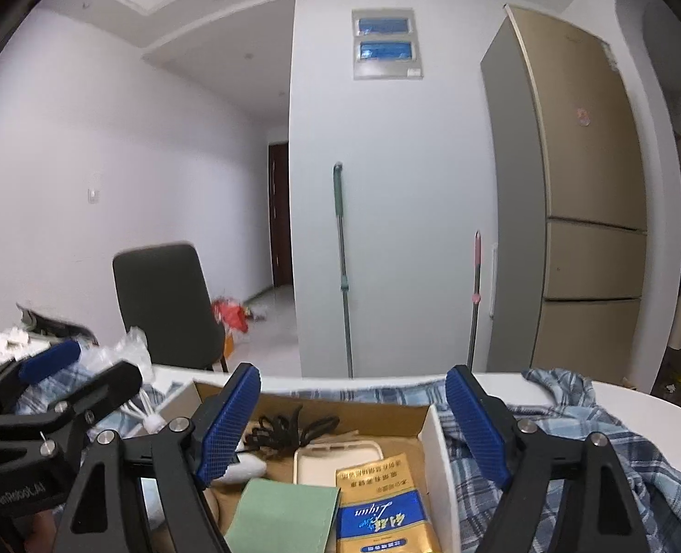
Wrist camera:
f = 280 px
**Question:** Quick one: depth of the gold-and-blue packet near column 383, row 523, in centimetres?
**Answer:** About 11.7 cm.

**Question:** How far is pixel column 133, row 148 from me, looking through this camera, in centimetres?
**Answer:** About 148.8 cm.

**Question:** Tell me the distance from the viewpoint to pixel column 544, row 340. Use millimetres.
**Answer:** About 720 mm.

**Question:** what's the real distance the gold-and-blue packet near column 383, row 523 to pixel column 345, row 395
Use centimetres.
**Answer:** About 19.2 cm.

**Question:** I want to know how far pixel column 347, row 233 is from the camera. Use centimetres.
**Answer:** About 126.0 cm.

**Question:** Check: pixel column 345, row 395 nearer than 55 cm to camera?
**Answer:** Yes.

